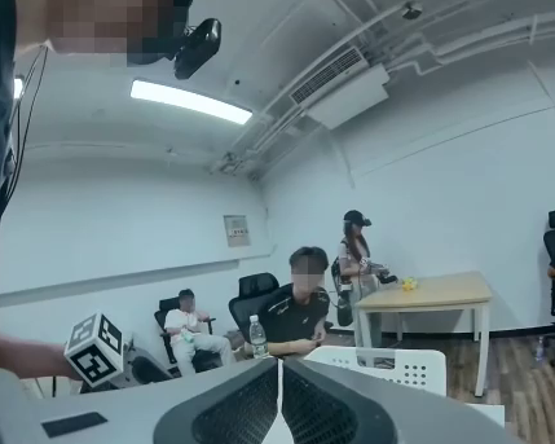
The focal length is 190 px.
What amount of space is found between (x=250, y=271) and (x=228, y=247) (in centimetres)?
56.2

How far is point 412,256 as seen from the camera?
1951 mm

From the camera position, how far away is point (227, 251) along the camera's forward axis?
3.09 meters

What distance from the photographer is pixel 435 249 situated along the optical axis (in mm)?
1773

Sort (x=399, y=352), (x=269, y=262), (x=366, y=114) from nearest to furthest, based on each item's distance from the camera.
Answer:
(x=399, y=352) → (x=366, y=114) → (x=269, y=262)

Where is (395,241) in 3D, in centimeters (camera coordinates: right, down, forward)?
(138.6, 18.6, 211.3)

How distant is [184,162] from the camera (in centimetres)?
305.7

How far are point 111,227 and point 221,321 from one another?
2055 millimetres

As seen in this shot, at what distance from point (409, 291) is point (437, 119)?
6.239 feet

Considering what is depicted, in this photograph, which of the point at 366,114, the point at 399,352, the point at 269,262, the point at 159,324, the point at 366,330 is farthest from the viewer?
the point at 269,262

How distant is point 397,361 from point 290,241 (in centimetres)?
306.4

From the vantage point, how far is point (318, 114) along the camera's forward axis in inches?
89.91

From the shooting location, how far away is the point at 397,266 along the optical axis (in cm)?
206.1

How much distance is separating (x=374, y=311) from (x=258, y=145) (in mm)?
2716

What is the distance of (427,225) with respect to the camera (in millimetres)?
1857

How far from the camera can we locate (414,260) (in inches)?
75.85

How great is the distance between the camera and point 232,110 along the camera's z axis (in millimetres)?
1969

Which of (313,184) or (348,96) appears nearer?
(348,96)

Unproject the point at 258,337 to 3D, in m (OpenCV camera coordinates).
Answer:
(-0.081, 0.462, 0.702)

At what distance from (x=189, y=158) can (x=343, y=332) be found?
3552mm

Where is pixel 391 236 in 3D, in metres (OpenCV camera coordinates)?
(1.348, 0.128, 2.148)

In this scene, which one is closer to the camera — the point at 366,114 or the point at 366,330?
the point at 366,330

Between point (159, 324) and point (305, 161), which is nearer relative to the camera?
point (159, 324)
